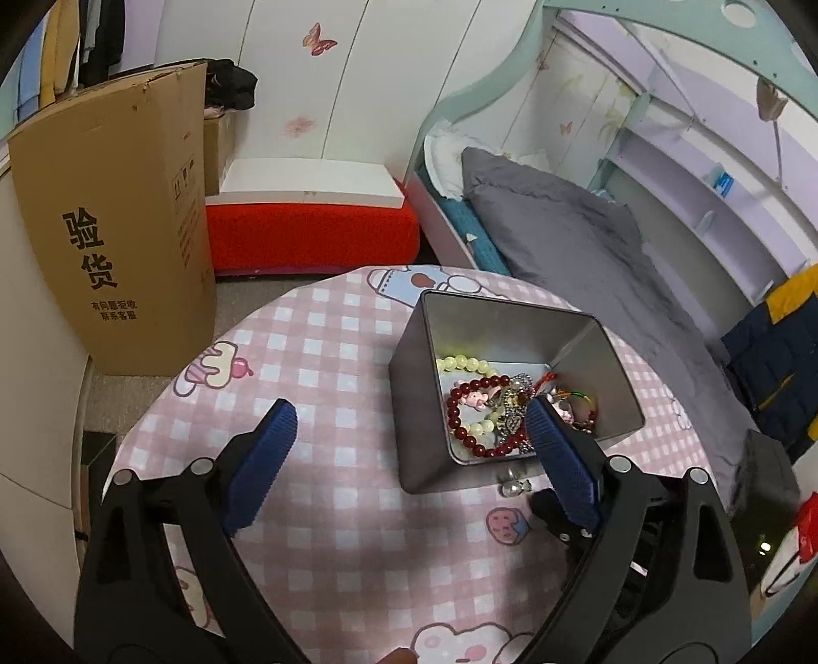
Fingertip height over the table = 59 millimeters
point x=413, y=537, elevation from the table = 0 millimeters
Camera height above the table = 174 millimeters
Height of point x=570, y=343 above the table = 36 millimeters
